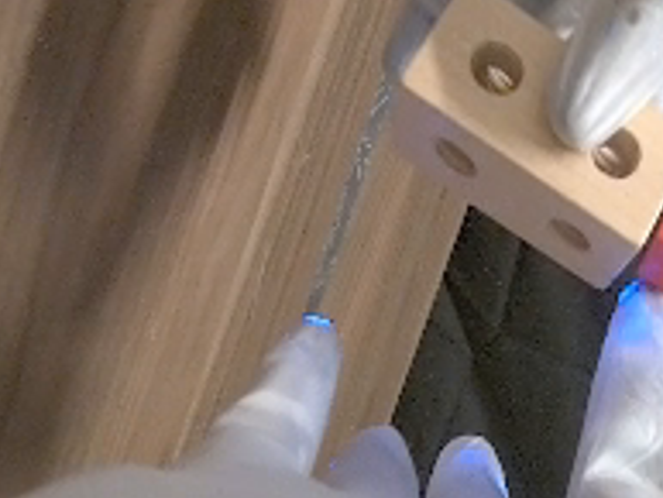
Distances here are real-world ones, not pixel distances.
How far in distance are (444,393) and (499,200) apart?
0.500 m

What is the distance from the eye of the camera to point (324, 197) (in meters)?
0.403

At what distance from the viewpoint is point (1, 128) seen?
226 mm

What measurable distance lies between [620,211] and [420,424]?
52.3 cm

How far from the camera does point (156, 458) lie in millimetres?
339

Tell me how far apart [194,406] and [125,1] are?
0.527 ft

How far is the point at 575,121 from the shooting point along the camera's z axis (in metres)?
0.154

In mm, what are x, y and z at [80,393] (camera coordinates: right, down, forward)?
(-79, 46, 284)

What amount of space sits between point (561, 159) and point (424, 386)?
51.6 cm

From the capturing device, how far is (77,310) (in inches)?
10.67

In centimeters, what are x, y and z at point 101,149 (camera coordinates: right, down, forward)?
(-6.1, -2.4, 25.9)

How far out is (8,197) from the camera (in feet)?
0.772

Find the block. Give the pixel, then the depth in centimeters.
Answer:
(537, 142), 16.2 centimeters

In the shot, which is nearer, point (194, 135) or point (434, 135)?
point (434, 135)

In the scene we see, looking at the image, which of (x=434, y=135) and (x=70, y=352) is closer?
(x=434, y=135)

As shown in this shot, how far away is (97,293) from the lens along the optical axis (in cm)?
27.6

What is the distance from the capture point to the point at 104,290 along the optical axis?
0.914ft

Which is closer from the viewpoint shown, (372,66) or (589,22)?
(589,22)
